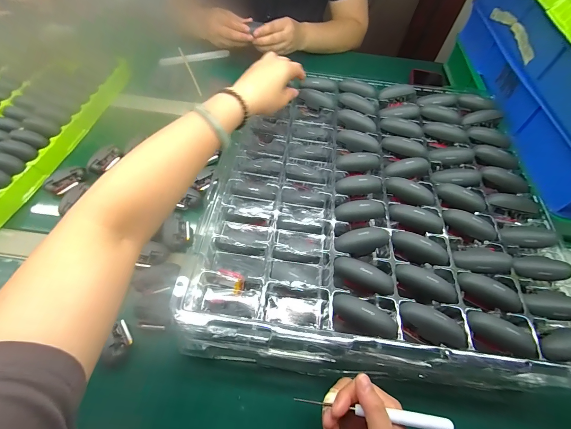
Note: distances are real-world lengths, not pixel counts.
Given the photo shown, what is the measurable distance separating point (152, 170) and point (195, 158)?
56mm

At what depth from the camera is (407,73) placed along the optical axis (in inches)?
28.72

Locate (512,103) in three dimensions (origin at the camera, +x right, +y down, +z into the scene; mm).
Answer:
(412, -201, 495)

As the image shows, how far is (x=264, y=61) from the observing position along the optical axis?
38.1cm

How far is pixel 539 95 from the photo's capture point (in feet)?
1.390

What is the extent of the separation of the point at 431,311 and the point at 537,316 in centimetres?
12.5

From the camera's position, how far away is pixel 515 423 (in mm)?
336

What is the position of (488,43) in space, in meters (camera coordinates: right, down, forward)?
(0.416, -0.350, 0.559)

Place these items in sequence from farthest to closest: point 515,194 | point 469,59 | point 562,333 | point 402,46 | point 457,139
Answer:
point 402,46 → point 469,59 → point 457,139 → point 515,194 → point 562,333

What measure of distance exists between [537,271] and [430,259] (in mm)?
121

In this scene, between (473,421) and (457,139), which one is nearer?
(473,421)

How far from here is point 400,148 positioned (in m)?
0.413

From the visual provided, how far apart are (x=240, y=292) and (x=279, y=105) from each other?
0.261 meters

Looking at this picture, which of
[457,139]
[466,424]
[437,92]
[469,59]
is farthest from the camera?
[469,59]

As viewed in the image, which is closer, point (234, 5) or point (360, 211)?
point (360, 211)

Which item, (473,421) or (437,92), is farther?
(437,92)

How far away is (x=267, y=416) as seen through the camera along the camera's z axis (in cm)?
34.8

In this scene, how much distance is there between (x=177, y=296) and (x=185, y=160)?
0.461 ft

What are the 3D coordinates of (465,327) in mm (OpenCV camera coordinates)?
(186, 116, 283)

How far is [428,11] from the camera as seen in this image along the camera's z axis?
52.26 inches

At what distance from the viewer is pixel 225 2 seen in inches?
27.07

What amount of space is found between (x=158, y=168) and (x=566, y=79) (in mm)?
545

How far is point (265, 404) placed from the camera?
1.169 ft
